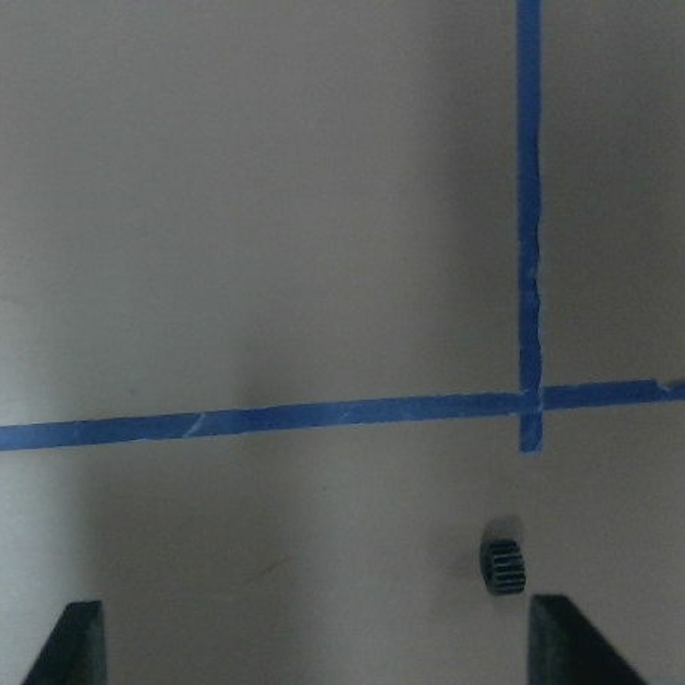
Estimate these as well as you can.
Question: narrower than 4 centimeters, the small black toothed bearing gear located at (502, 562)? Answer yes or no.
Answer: Yes.

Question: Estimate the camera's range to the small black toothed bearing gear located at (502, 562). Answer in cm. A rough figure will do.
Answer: 29 centimeters.

